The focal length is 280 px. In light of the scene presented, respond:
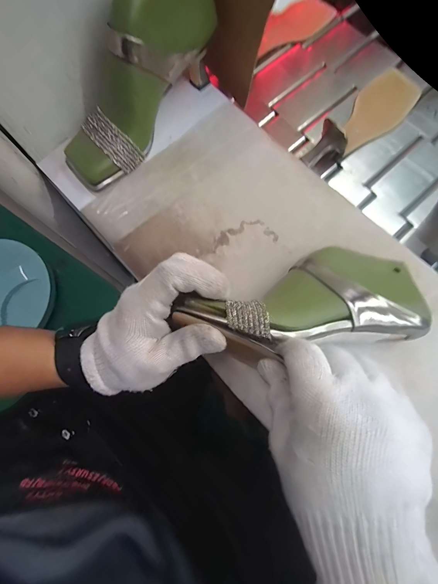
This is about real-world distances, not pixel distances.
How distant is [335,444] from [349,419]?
0.052 ft

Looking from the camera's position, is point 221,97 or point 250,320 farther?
point 221,97

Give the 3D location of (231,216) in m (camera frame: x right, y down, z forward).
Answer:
(0.015, -0.089, 0.338)

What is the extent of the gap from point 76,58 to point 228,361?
1.237ft

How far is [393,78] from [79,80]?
0.463 m

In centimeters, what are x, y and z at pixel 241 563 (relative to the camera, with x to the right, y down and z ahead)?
(3.0, 35.6, 37.3)

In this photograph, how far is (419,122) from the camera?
16.94 inches

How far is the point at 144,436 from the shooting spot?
490 mm

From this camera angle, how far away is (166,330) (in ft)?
0.808

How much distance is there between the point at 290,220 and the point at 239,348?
162mm

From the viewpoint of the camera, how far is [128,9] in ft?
0.835

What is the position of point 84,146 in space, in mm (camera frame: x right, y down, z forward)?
(-157, -169, 332)

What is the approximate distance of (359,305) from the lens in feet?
0.794

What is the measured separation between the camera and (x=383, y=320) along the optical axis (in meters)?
0.241

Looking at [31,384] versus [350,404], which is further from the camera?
[31,384]

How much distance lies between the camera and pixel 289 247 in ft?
1.075

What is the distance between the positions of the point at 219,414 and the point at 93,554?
0.283 metres

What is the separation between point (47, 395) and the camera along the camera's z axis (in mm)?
366

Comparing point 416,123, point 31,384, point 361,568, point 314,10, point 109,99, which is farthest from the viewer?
point 314,10

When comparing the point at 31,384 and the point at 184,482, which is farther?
the point at 184,482

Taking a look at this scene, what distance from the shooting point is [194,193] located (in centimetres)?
34.8

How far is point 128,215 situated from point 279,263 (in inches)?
7.44

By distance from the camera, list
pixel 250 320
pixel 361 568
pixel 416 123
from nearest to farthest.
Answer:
pixel 361 568, pixel 250 320, pixel 416 123
